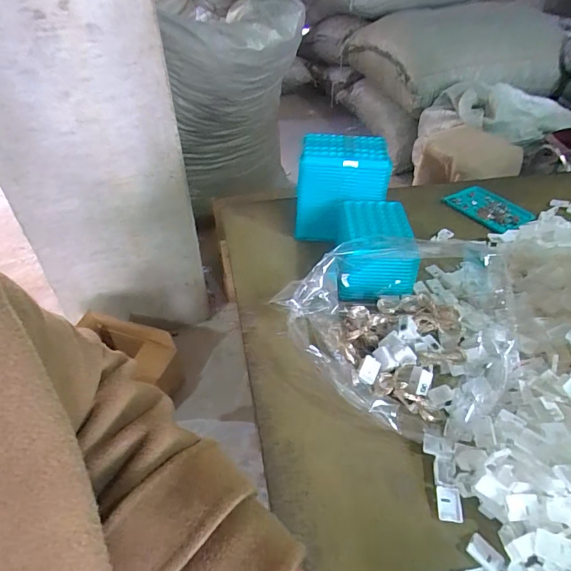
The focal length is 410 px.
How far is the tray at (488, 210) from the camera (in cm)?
71.8
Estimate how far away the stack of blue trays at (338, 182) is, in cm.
62.4
